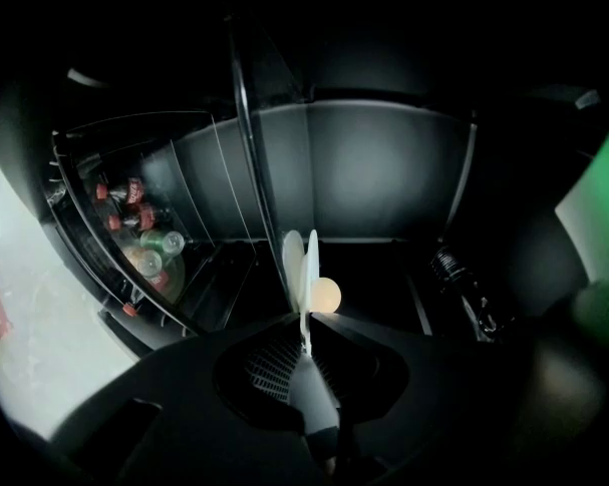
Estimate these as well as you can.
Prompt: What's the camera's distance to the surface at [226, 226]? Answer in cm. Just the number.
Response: 36.9

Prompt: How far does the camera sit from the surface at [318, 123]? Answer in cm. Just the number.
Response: 20.7

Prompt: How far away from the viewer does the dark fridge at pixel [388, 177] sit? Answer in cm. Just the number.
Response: 24.9

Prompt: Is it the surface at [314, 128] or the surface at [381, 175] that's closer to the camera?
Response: surface at [314, 128]

